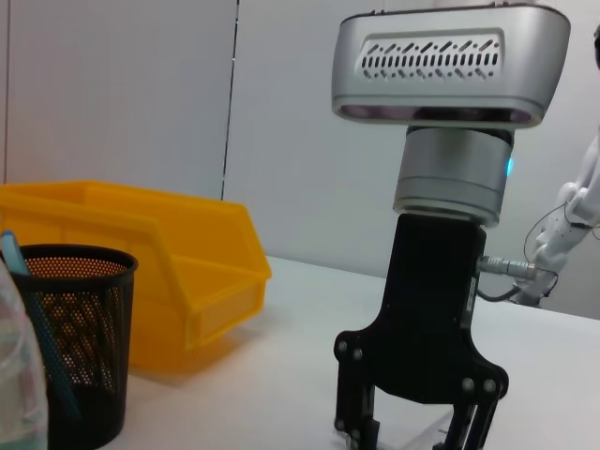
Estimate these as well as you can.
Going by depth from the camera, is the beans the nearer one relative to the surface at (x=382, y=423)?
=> Beans not visible.
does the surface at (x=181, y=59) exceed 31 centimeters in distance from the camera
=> Yep.
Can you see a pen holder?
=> Yep.
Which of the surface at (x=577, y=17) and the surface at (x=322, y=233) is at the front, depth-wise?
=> surface at (x=322, y=233)
